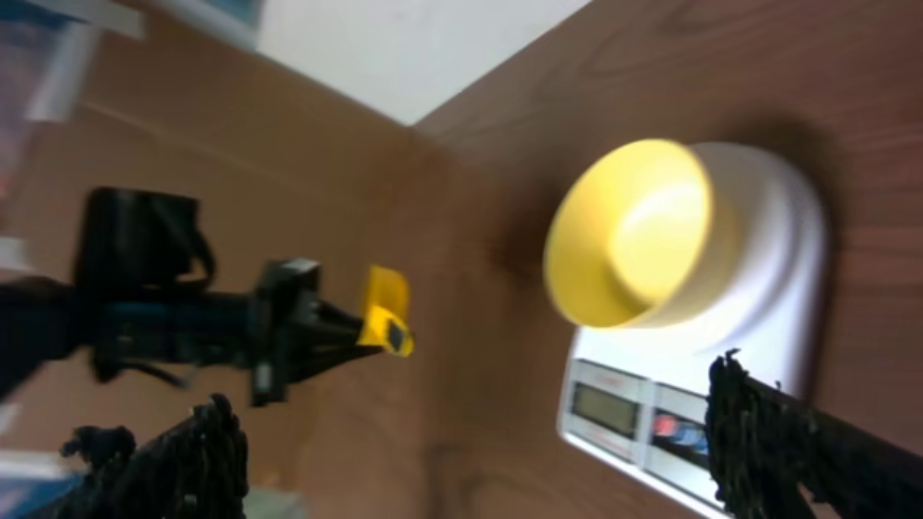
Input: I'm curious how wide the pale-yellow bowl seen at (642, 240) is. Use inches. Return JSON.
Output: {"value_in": 4.6}
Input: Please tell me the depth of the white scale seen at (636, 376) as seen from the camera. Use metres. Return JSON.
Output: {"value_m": 0.308}
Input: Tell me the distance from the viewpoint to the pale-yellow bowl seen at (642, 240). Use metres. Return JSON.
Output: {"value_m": 0.315}
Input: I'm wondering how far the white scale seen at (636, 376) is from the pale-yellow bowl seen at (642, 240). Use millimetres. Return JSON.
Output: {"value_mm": 91}
